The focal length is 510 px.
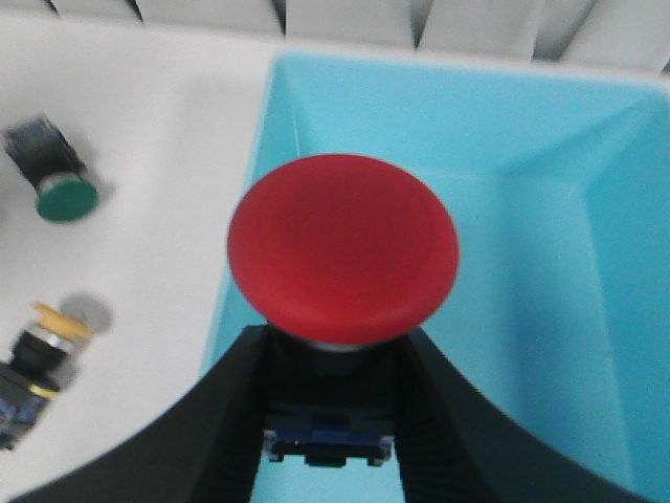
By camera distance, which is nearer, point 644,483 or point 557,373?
point 644,483

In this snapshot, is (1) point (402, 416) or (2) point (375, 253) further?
(1) point (402, 416)

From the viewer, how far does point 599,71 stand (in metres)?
0.45

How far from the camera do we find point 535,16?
40.2cm

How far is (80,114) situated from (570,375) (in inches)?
15.95

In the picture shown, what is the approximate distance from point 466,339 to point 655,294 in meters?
0.11

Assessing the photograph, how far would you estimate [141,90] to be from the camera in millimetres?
427

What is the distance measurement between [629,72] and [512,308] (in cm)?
25.5

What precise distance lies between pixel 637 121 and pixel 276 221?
1.040 feet

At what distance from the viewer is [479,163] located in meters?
0.38

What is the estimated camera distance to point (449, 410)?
8.0cm

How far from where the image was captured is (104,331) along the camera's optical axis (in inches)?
13.09

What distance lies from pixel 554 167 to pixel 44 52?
0.42 m

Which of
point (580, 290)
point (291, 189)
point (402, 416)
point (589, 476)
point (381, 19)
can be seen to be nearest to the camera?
point (589, 476)

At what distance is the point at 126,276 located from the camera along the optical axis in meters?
0.35

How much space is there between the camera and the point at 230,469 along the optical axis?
8.1 centimetres

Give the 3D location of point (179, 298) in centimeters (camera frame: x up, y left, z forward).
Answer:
(-3.9, 10.2, 34.5)

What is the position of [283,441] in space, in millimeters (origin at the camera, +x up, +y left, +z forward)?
(-42, 10, 107)

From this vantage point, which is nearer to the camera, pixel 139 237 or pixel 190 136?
pixel 139 237

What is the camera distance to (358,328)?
0.07 meters

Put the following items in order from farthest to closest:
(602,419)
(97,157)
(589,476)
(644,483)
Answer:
(97,157), (602,419), (644,483), (589,476)

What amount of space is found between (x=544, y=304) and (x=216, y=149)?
265 mm

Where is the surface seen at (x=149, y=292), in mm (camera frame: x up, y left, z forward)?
(-36, 122, 346)
